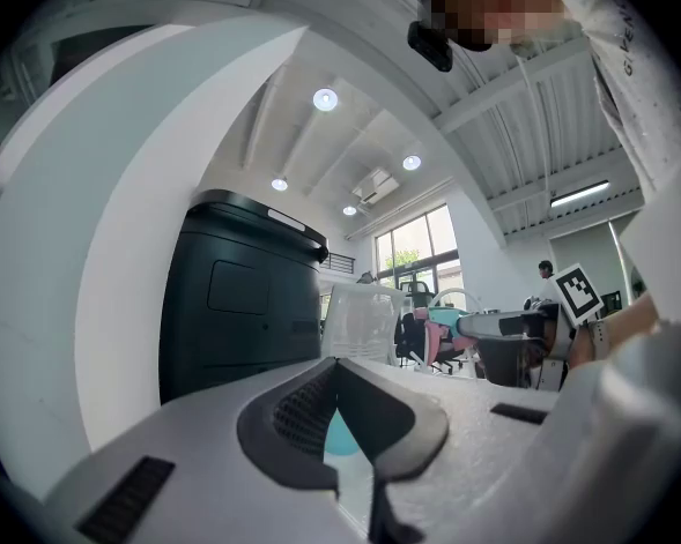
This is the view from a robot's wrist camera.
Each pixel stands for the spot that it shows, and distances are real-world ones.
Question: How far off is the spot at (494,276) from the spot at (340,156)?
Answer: 5.0 m.

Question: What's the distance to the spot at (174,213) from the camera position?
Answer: 0.2 m.

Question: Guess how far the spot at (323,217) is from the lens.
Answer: 6.2 m.

